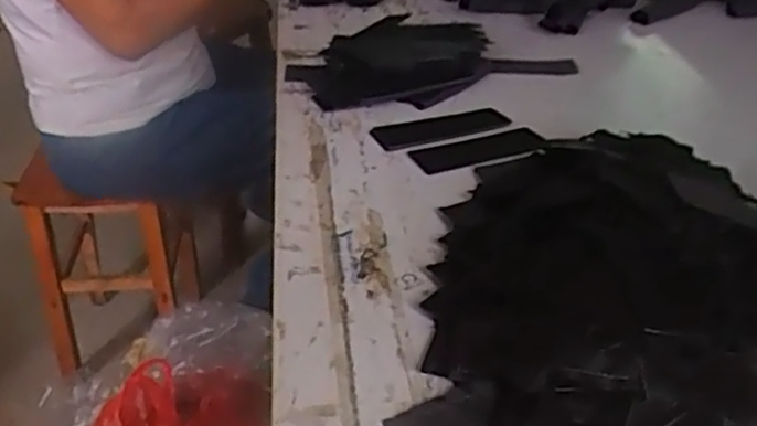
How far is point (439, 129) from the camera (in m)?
0.799
